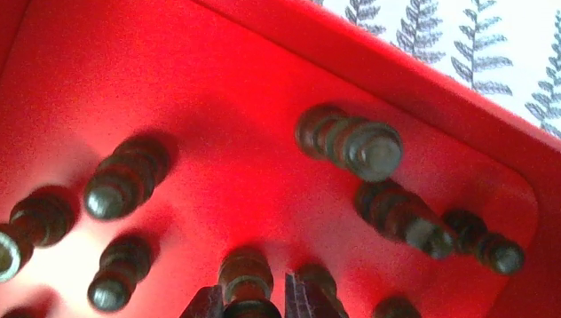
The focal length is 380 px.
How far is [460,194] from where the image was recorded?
135mm

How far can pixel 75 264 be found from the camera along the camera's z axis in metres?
0.12

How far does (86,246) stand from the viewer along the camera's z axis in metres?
0.12

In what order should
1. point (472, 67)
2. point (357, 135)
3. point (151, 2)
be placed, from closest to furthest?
point (357, 135), point (151, 2), point (472, 67)

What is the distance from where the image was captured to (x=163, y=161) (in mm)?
114

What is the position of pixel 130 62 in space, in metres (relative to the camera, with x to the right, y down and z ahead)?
(-0.044, -0.028, 0.110)

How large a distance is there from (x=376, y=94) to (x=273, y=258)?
63mm

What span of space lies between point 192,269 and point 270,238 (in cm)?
2.9

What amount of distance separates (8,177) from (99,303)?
0.166 ft

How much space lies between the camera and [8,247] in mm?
86

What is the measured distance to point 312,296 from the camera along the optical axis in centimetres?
7.6

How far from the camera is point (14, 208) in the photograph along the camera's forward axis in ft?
0.34

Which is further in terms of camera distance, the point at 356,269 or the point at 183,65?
the point at 356,269

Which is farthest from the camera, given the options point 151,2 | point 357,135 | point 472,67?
point 472,67

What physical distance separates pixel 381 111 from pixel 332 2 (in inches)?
1.47

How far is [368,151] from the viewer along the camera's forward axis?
0.261 feet

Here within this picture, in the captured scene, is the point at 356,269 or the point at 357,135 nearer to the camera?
the point at 357,135

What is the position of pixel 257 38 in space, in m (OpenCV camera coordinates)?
(-0.007, -0.036, 0.115)

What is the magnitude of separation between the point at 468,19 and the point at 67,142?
0.13 m

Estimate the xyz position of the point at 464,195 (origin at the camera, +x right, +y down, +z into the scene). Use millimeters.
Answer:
(63, 13, 135)

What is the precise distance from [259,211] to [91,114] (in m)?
0.06

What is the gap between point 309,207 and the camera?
128 mm

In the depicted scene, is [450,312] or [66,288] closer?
[66,288]
